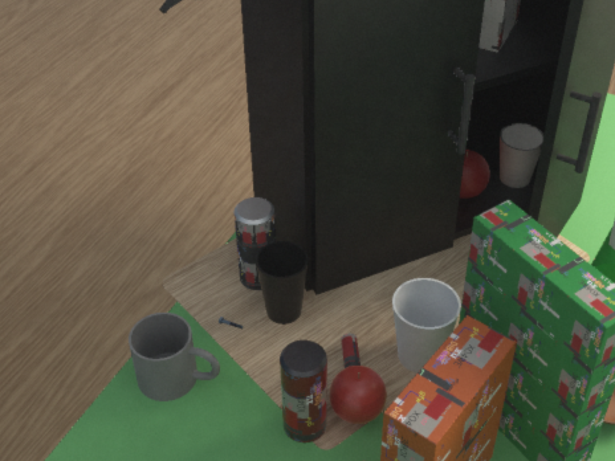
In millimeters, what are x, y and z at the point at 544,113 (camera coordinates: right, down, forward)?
(363, -180, 1414)

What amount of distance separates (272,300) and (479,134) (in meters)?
0.515

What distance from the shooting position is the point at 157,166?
8.687 feet

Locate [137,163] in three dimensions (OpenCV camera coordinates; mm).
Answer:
(-486, -191, 2657)

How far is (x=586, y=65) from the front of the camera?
110.3 cm

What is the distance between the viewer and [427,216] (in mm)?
1282

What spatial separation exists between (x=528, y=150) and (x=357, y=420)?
50.5cm

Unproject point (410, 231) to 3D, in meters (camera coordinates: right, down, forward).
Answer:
(0.142, 0.001, 1.286)

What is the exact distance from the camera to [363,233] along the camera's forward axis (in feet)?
4.091

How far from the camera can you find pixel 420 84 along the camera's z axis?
111.5cm

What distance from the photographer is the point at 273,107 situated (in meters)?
1.184

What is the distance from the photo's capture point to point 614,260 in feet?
3.694

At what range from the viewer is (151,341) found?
119.2 centimetres

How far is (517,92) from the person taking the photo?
57.64 inches
